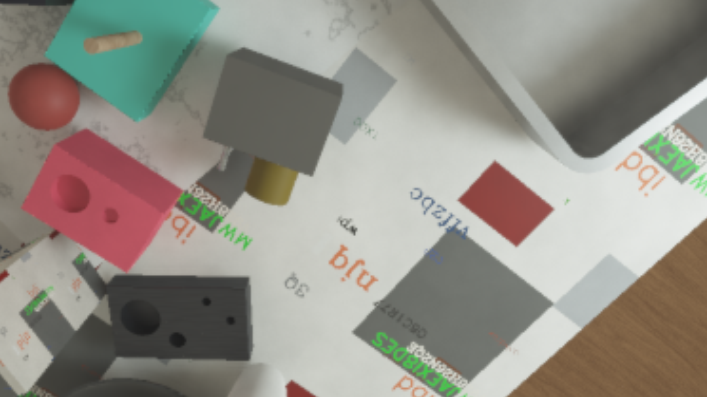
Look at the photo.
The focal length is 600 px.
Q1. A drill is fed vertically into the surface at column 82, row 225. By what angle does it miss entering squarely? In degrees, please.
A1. 0°.

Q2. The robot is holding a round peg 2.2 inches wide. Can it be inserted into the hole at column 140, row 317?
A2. No.

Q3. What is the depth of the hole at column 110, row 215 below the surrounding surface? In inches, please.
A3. 0.2 inches.

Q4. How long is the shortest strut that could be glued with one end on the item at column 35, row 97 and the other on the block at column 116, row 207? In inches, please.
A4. 0.3 inches.

